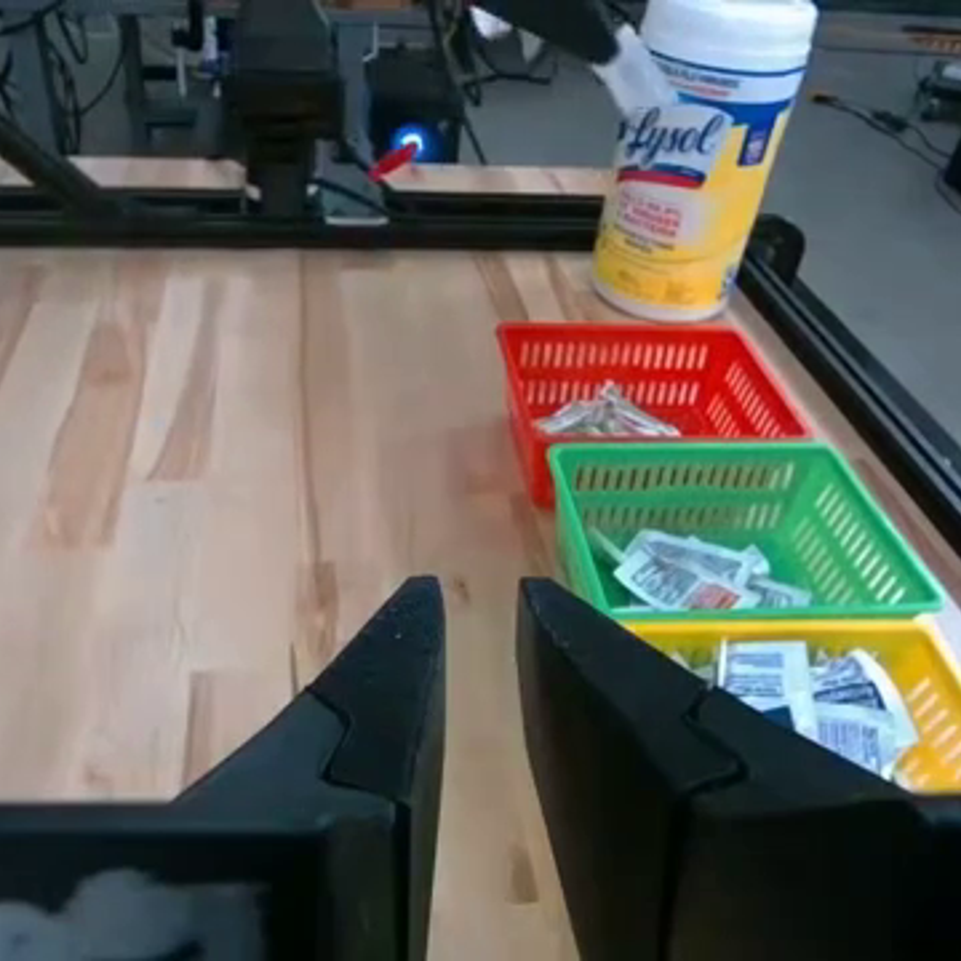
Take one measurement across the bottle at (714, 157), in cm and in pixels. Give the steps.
Physical size ≈ 10.1 cm
Edge pixels: (620, 136), (769, 169)
Size in pixels = √((769 - 620)² + (169 - 136)²) = 153 px
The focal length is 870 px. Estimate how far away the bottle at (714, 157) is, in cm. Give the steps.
Distance = focal length × physical size / size in pixels = 870 × 10.1 / 153 = 57.4 cm
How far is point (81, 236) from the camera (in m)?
0.666
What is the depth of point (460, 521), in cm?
46.7
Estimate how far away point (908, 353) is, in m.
2.461
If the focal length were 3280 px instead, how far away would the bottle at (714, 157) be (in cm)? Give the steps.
Distance = focal length × physical size / size in pixels = 3280 × 10.1 / 153 = 216.5 cm
